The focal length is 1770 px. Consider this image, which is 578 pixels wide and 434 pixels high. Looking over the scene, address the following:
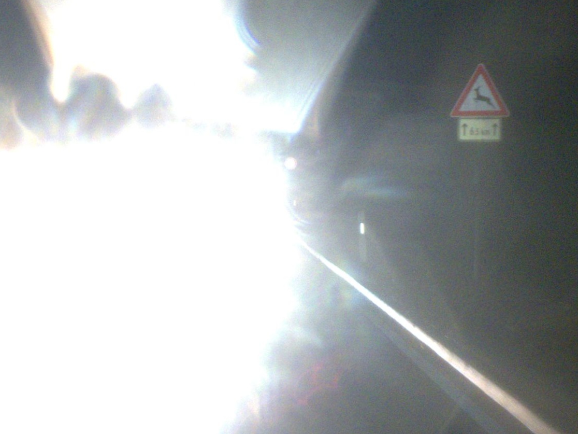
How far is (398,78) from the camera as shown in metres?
24.5

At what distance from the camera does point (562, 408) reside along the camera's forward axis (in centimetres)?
1174

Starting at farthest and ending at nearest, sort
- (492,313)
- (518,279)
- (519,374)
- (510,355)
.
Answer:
(518,279), (492,313), (510,355), (519,374)

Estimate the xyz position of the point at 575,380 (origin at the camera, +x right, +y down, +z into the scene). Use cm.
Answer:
(240, 136, 1498)

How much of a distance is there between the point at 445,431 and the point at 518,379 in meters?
11.0

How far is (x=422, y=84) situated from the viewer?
24443mm

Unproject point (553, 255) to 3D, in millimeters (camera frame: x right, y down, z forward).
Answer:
(3566, 521, 24054)

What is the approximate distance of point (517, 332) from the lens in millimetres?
17547

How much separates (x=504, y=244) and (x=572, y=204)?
122 inches

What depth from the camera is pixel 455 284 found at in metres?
25.1

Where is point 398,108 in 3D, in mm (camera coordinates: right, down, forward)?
(1509, -1488, 24459)

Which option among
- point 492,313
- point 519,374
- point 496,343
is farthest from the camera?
point 492,313

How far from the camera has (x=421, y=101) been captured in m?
24.5

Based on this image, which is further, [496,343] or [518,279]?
[518,279]

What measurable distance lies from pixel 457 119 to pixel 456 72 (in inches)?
25.5

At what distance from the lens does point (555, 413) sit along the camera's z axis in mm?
11436

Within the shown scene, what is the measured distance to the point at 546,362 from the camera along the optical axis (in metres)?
16.0

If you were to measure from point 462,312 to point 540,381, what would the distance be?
24.8 feet

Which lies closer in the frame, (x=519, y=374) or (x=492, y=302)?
(x=519, y=374)

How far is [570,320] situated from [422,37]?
8125 mm

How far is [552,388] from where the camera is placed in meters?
12.9

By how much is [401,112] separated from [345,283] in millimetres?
4787

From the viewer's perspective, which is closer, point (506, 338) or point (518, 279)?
point (506, 338)
